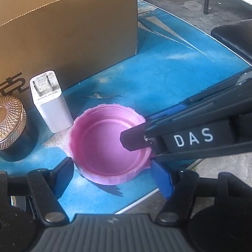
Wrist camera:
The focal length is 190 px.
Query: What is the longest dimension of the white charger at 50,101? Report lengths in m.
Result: about 0.063 meters
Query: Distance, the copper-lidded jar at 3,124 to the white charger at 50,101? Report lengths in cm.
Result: about 5.0 centimeters
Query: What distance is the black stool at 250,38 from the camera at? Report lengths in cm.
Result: about 39.6 centimeters
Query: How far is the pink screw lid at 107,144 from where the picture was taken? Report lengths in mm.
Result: about 165 millimeters
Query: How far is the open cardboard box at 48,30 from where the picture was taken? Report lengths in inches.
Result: about 6.6 inches
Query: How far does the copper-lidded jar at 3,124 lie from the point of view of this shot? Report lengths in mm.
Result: about 157 millimeters
